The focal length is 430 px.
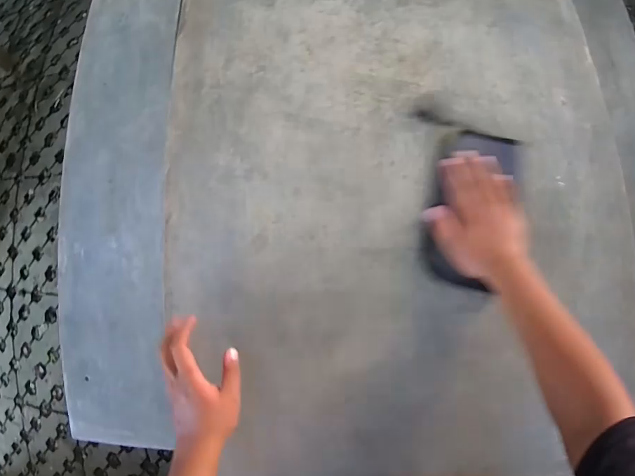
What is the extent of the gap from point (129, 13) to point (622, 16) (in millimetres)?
1334

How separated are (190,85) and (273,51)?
13.6 cm

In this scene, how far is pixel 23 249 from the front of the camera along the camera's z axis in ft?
4.416

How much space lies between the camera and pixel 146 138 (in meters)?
0.884

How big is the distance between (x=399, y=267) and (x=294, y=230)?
142mm

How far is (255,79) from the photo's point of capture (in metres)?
0.596

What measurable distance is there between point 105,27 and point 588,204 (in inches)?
45.44

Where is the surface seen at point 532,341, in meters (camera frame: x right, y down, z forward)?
(0.228, 0.118, 0.417)

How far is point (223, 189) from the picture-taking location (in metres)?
0.574

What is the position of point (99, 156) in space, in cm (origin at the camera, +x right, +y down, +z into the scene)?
(-50.2, -17.1, 88.5)

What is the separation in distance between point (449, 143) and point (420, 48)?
0.523 feet

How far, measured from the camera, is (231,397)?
46.8 cm

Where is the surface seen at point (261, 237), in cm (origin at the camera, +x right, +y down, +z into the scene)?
(-7.3, 0.0, 56.5)

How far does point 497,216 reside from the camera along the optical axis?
0.519 m

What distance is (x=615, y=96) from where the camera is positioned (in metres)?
0.861

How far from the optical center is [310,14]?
607 millimetres

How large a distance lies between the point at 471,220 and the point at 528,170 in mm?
125

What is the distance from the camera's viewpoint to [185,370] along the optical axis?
0.449 metres
